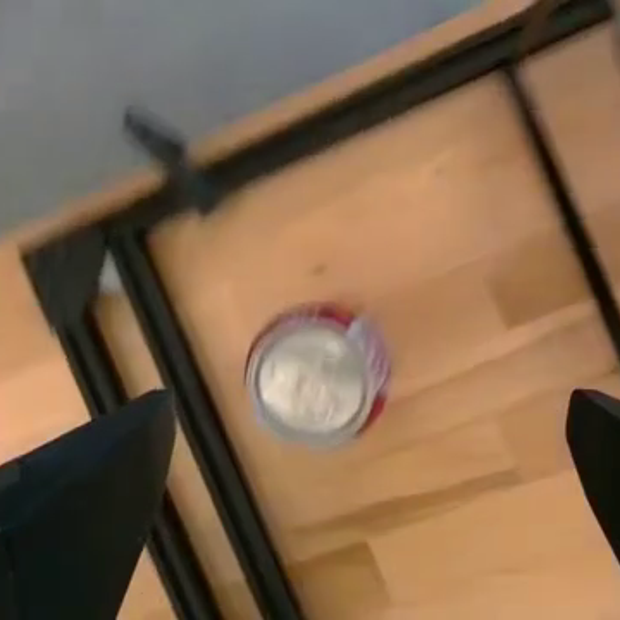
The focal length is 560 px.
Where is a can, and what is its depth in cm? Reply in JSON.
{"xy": [317, 359], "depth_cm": 22.9}
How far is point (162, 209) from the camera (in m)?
0.345
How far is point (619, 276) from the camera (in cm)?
32.7
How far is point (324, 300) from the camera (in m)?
0.352
